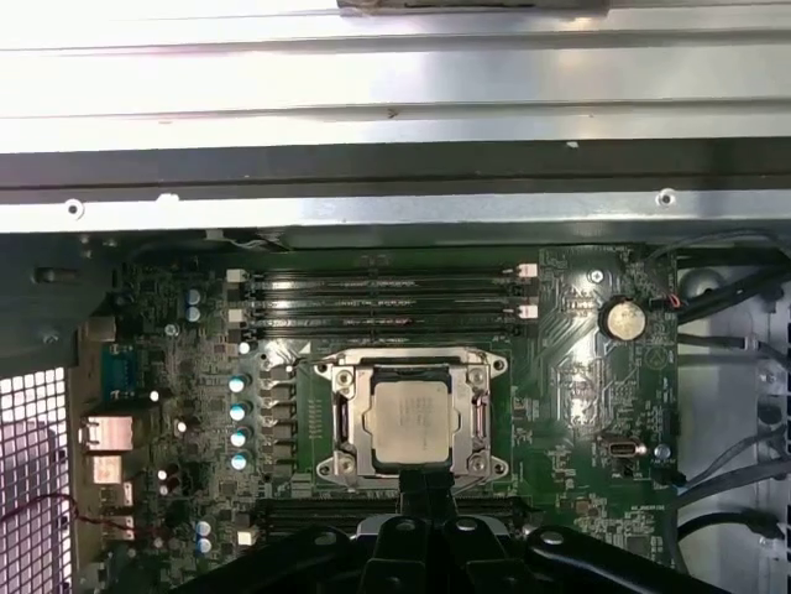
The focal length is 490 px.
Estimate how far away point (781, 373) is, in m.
0.27
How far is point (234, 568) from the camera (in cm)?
9.8
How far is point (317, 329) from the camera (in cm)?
26.3
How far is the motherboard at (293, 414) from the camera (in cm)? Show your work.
Physical size ~ 30.4 cm
Edge pixels: (84, 427), (675, 392)
Size in the image = sqrt((675 - 84)**2 + (427 - 392)**2) = 592 px
Distance from the camera = focal length * physical size / size in the image = 490 * 30.4 / 592 = 25.2 cm
